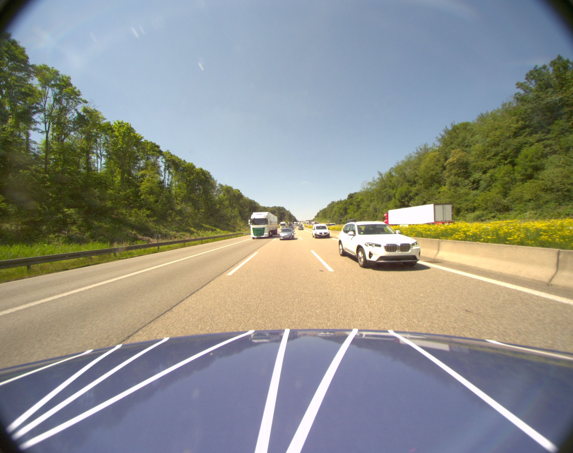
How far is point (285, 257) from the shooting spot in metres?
10.8

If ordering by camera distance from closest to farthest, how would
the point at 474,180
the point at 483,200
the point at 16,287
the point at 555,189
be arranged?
the point at 16,287
the point at 555,189
the point at 483,200
the point at 474,180

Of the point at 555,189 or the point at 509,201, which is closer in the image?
the point at 555,189

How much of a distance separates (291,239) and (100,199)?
42.7m

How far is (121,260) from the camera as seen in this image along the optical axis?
1219 centimetres

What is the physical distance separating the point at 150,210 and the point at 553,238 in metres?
62.0

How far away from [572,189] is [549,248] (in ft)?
117

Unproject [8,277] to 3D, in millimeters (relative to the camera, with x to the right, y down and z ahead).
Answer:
(-10173, 1789, 7346)

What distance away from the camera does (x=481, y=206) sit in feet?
117

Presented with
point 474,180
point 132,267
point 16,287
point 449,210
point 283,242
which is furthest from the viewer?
point 474,180

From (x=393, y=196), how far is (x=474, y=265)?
268 feet

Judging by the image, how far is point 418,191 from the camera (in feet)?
188

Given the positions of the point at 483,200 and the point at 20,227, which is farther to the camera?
the point at 483,200

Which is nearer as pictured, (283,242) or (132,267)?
(132,267)

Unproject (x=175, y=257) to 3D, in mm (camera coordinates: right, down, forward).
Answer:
(-7069, 1832, 12673)

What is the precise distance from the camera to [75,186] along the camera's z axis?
35.1 meters

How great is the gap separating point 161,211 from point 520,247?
65.7 meters

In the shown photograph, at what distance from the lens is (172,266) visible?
31.6 feet

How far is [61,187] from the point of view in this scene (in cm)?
2951

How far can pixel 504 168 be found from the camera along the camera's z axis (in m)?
33.4

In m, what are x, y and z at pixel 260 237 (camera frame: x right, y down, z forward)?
(-3.89, 1.18, 28.66)

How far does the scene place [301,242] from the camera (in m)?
20.4

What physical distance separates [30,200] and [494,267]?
4191 cm
